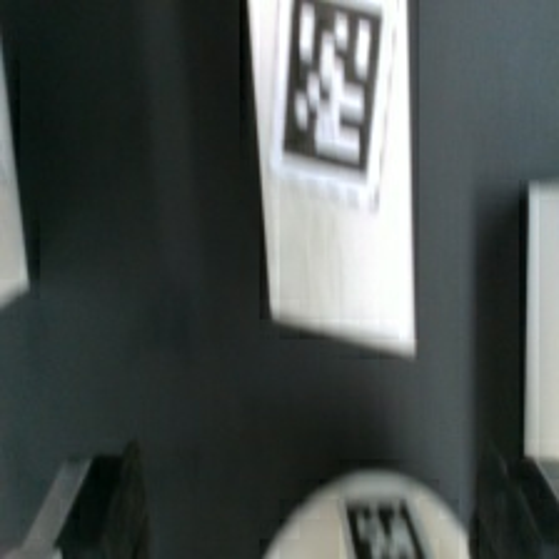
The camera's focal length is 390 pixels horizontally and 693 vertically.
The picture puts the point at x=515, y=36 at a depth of 123 millimetres.
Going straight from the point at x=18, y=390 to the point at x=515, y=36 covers 170 millimetres.
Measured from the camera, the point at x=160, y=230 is 125 millimetres away.
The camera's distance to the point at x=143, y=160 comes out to 122 millimetres.
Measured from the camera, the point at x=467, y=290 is 131 millimetres away.
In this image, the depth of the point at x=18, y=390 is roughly 128 millimetres.
